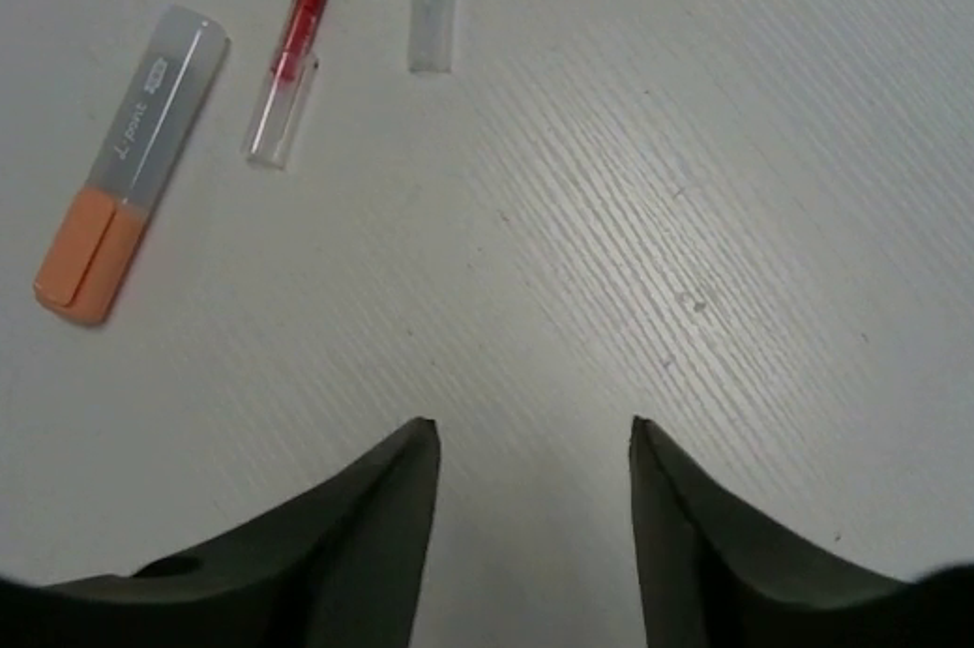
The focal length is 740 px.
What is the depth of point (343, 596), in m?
0.088
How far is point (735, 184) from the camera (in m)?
0.257
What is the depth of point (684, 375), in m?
0.253
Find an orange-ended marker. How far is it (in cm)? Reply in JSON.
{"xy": [96, 242], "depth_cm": 25.2}
